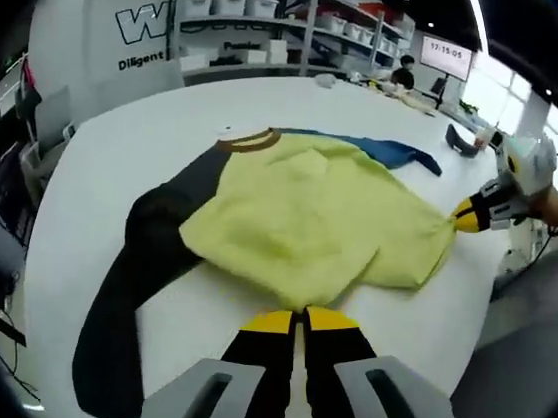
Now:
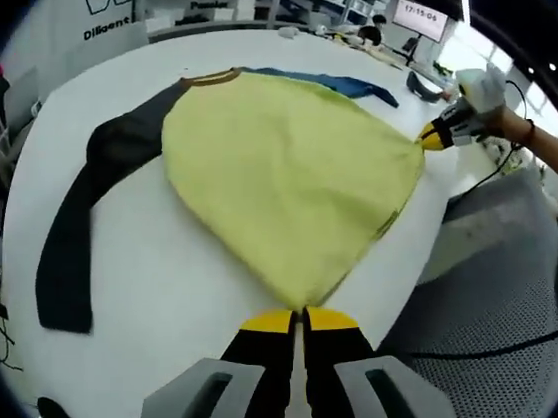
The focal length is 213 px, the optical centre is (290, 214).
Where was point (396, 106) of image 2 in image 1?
[439, 174]
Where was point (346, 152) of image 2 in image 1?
[407, 253]
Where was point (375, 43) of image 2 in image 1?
[406, 88]
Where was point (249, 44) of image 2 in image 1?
[288, 95]
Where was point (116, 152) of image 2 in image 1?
[153, 239]
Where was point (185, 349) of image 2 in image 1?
out of view
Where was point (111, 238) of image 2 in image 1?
[159, 350]
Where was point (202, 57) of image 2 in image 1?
[242, 110]
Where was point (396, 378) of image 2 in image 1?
on the gripper
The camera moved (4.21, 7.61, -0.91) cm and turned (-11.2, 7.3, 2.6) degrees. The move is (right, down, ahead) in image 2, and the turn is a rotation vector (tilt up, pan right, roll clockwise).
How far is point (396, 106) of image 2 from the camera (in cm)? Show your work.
In image 1: (439, 174)
Lens distortion: too large to triangulate
Estimated depth ≈ 46.5 cm
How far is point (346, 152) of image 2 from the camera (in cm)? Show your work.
In image 1: (407, 253)
Lens distortion: too large to triangulate
Estimated depth ≈ 26.5 cm
